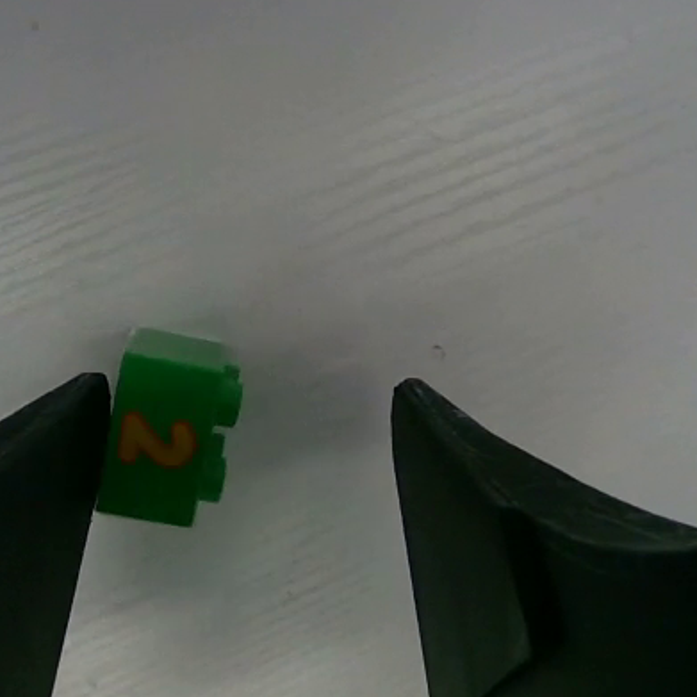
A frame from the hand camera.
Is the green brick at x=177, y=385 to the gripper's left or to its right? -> My answer: left.
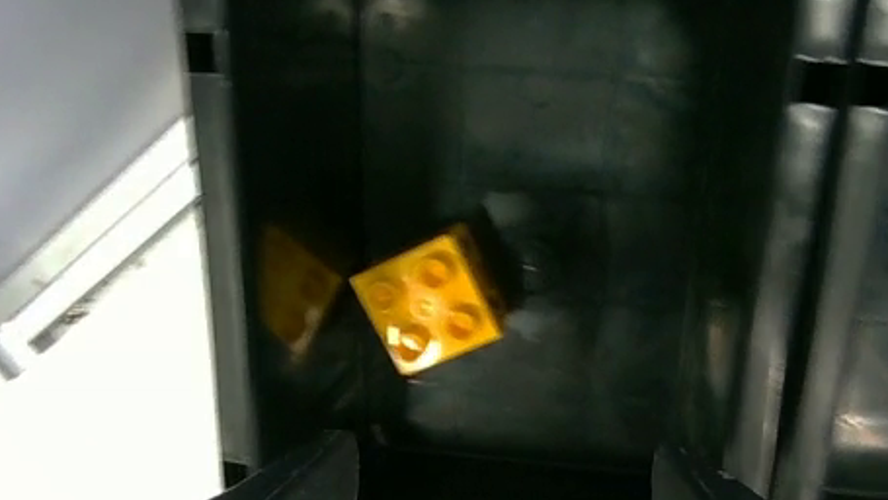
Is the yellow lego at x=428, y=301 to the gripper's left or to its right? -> My answer: left.
